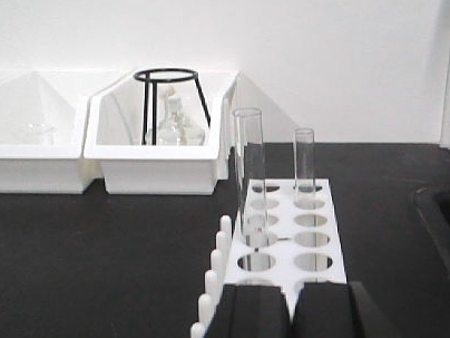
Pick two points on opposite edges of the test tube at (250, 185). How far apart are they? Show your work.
Real size ≈ 8.6 cm
Opposite edges: (247, 108), (253, 246)
Size in the image = √((253 − 247)² + (246 − 108)²) = 138 px
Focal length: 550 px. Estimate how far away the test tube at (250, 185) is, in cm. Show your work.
Distance = focal length × real size / size in the image = 550 × 8.6 / 138 = 34.3 cm
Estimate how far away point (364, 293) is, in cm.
11.1
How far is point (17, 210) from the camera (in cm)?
62.6
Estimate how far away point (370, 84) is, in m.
0.828
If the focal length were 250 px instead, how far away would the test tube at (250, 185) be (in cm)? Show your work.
Distance = focal length × real size / size in the image = 250 × 8.6 / 138 = 15.6 cm
